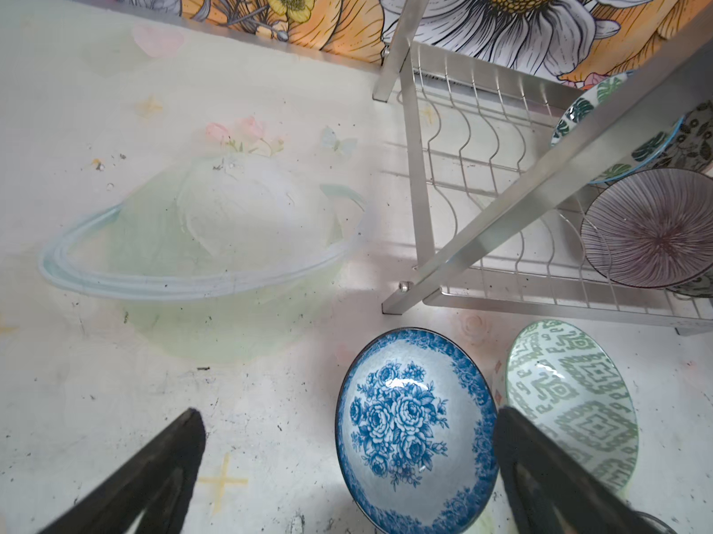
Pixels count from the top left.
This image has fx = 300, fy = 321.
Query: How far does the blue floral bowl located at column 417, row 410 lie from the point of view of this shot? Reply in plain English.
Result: Somewhere near 0.246 metres.
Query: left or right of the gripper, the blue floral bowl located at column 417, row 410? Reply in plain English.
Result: Right for the blue floral bowl located at column 417, row 410.
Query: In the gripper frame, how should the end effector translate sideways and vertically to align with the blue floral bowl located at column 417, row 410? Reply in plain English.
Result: It's 0.056 metres to the right and 0.128 metres down.
